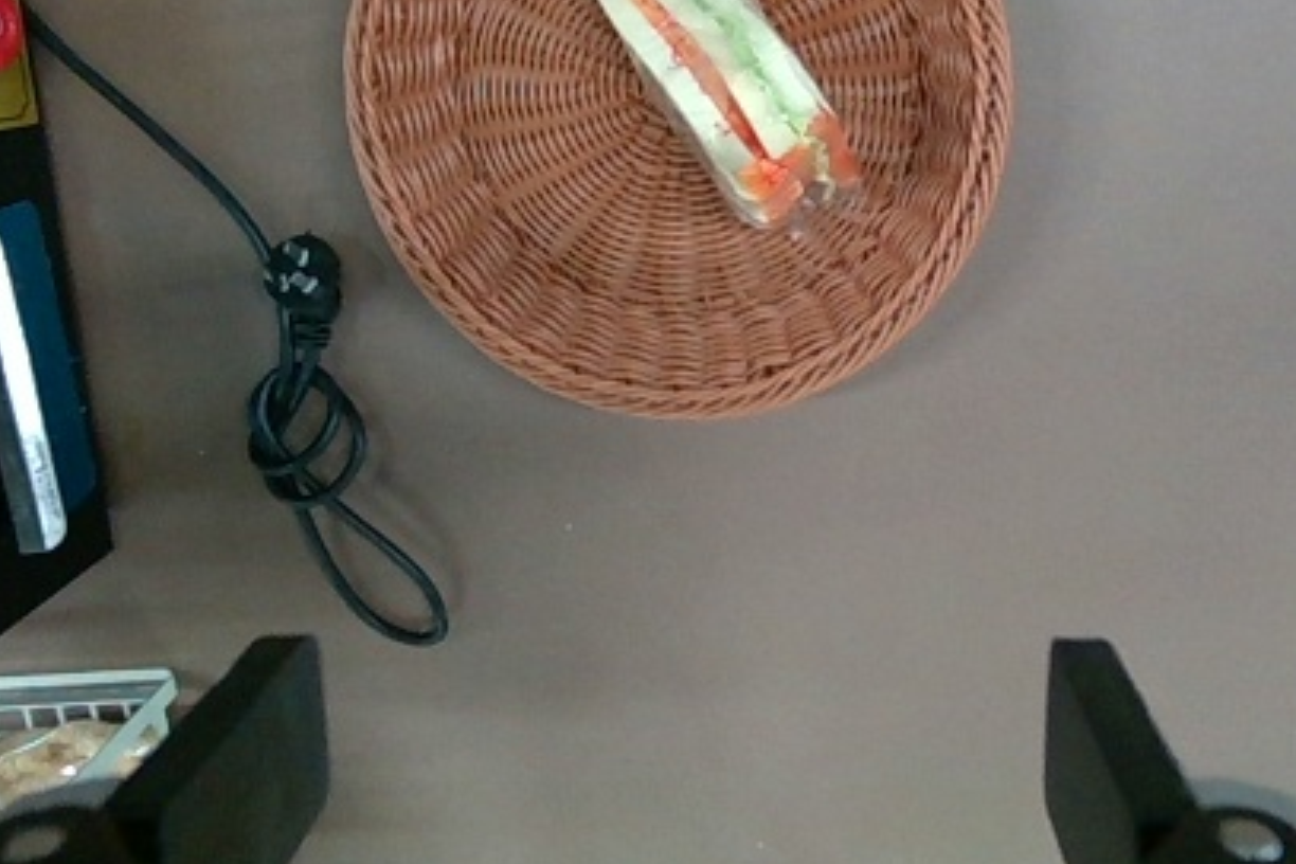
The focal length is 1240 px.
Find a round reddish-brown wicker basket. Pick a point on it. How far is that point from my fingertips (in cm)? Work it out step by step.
Where the fingertips would meet: at (695, 659), depth ≈ 16.3 cm
Round reddish-brown wicker basket: at (541, 201), depth ≈ 59.2 cm
Forward = object depth - fingertip depth = 59.2 - 16.3 = 42.9 cm
Right of the fingertips ≈ -10.6 cm
Down from the fingertips ≈ -8.3 cm
Distance = √(forward² + right² + down²) = √(42.9² + (-10.6)² + (-8.3)²) = 45.0 cm
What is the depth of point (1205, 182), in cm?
58.3
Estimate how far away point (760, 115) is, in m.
0.475
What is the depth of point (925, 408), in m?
0.617
